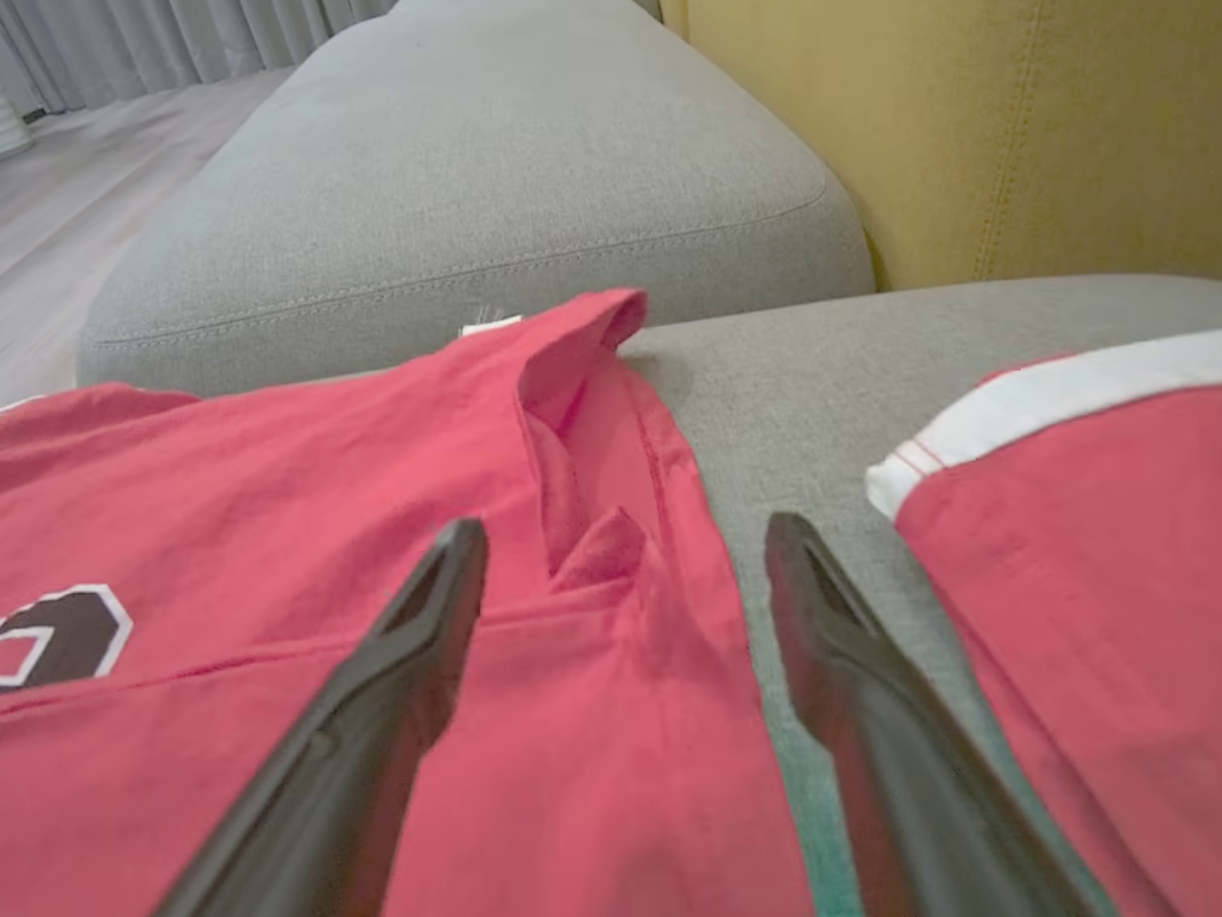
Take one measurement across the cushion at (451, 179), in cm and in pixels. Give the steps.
Real size ≈ 48.1 cm
Edge pixels: (150, 227), (784, 127)
Apparent size = √((784 − 150)² + (227 − 127)²) = 642 px
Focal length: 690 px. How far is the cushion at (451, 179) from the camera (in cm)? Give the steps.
Depth = focal length × real size ÷ apparent size = 690 × 48.1 ÷ 642 = 51.7 cm
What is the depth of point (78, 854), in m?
0.126
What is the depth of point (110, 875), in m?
0.123
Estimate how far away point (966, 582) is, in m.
0.136
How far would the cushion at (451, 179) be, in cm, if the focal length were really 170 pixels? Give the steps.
Depth = focal length × real size ÷ apparent size = 170 × 48.1 ÷ 642 = 12.7 cm
